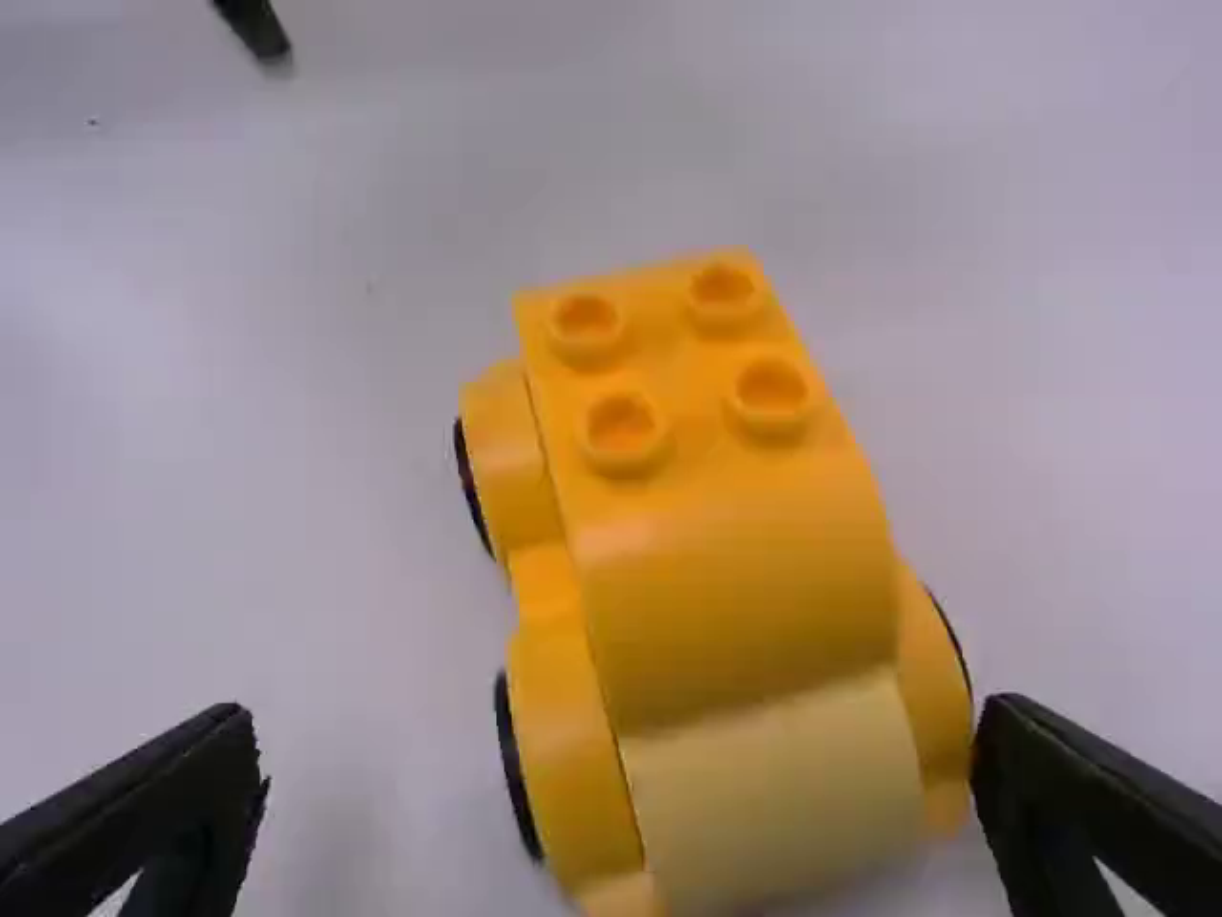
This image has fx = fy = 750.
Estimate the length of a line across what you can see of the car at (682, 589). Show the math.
True size ≈ 4.6 cm
Edge pixels: (518, 625), (893, 545)
Apparent size = sqrt((893 - 518)^2 + (625 - 545)^2) = 383 px
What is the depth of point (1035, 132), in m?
0.20
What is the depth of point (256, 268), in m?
0.20
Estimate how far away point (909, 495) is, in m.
0.14
